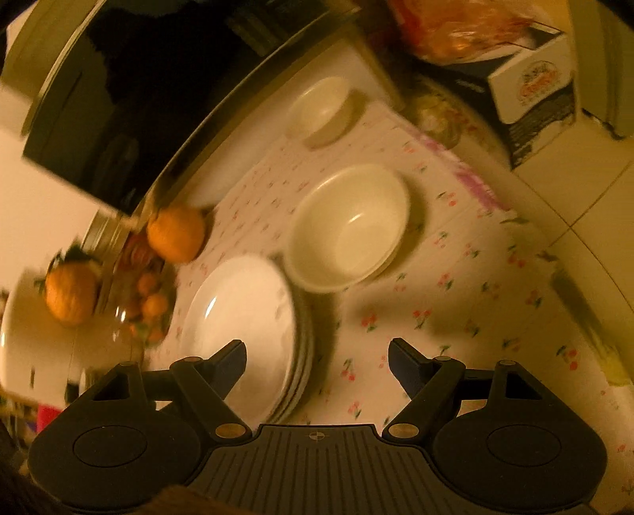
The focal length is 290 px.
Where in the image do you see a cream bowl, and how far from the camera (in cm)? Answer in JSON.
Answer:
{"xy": [349, 226], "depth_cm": 26.9}

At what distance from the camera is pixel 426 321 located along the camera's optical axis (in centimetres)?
19.7

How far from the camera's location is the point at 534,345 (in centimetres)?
14.3

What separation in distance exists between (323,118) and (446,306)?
11.92 inches

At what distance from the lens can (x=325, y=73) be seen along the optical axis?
373mm

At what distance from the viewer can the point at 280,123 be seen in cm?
41.6

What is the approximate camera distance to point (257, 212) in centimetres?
38.2

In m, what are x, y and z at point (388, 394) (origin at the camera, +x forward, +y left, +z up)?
(0.193, -0.049, -0.085)

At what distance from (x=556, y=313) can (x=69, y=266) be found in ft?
1.791

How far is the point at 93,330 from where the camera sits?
388mm

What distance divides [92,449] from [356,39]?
503mm

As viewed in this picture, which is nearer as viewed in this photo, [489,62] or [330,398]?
[330,398]

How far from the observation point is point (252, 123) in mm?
406

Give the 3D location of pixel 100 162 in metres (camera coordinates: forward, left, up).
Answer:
(0.317, 0.311, 0.160)

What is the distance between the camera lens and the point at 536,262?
15.9 centimetres

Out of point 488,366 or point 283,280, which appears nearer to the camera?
point 488,366

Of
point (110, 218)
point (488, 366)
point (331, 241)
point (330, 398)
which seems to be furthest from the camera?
point (110, 218)

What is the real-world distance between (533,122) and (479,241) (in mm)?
432
